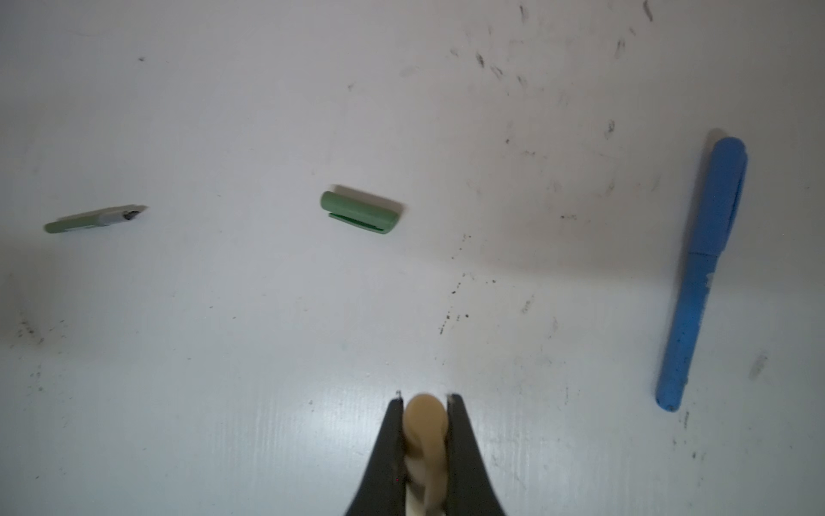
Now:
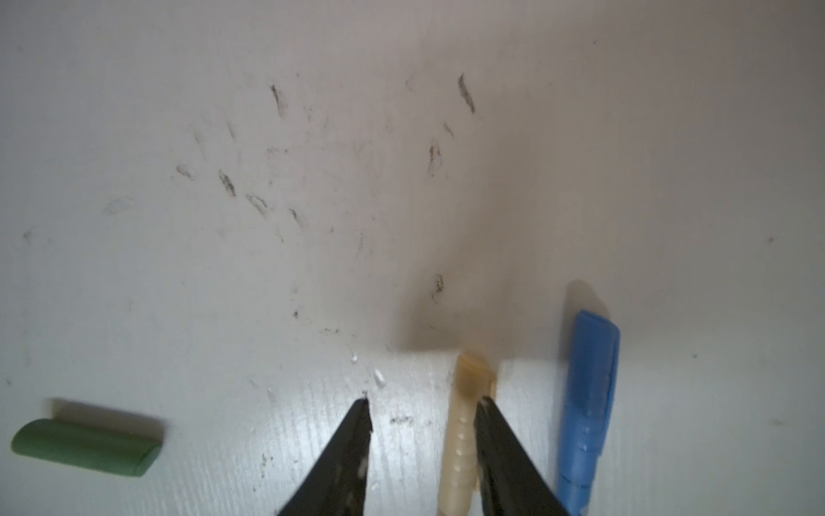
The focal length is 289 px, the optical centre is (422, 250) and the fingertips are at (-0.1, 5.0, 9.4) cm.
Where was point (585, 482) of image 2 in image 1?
[713, 253]
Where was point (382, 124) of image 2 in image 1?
[587, 28]
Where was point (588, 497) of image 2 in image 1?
[714, 266]
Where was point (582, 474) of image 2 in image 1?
[712, 246]
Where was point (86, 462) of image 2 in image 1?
[361, 215]
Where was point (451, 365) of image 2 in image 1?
[612, 182]
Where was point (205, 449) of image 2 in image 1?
[426, 225]
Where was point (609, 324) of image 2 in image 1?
[741, 145]
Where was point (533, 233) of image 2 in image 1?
[684, 97]
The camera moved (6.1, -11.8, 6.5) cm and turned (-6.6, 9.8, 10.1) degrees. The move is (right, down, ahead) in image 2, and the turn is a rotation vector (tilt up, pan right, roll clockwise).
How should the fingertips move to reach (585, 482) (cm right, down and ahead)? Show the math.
Same point in image 1: (713, 253)
Lens distortion: small
Without the rotation = (713, 253) rotated by (6.6, -9.8, -10.1) degrees = (625, 181)
Parallax in y = 181 - 482 = -301 px
Pixels from centre = 181 - 250 = -69 px
Depth = (focal length × move down - pixels from centre × move ahead) / parallax = (289 × (-11.8) - (-69) × 6.5) / (-301) = (-3410.2 - (-448.5)) / (-301) = -2961.7 / (-301) = 9.8 cm
Right of the camera ≈ 5.5 cm
Down from the camera ≈ 7.4 cm
From the fingertips = (right, down, depth) - fingertips = (5.5, 7.4, 9.8) - (-0.1, 5.0, 9.4) = (5.6, 2.4, 0.4) cm
Is that point where the fingertips would close? no
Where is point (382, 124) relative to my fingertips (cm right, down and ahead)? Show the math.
Same point in image 1: (587, 28)
Lens distortion: small, but non-square pixels can throw off triangulation
Estimated depth ≈ 10.9 cm
Right of the camera ≈ -1.5 cm
Down from the camera ≈ -4.5 cm
From the fingertips = (right, down, depth) - fingertips = (-1.5, -4.5, 10.9) - (-0.1, 5.0, 9.4) = (-1.4, -9.5, 1.5) cm
Is that point where the fingertips would close? no
